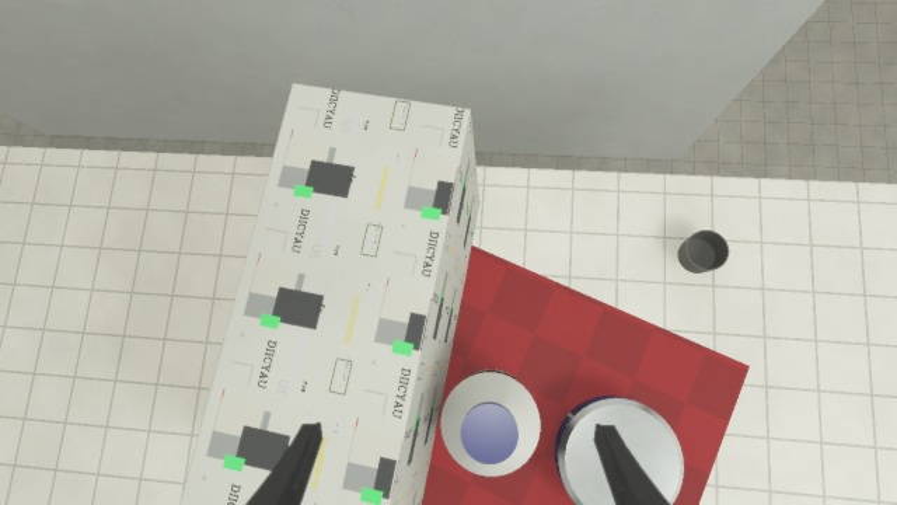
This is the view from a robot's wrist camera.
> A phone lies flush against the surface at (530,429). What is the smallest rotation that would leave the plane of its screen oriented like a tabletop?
60°
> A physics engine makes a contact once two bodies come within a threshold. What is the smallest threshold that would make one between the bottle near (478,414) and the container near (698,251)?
157 mm
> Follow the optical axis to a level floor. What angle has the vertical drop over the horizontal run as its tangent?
78°
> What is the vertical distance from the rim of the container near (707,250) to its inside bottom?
21 mm
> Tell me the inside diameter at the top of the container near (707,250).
29 mm
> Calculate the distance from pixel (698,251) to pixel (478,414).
248 mm
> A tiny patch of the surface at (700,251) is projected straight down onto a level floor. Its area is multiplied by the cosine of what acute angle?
0°
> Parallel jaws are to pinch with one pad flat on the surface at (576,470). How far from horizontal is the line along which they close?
90°
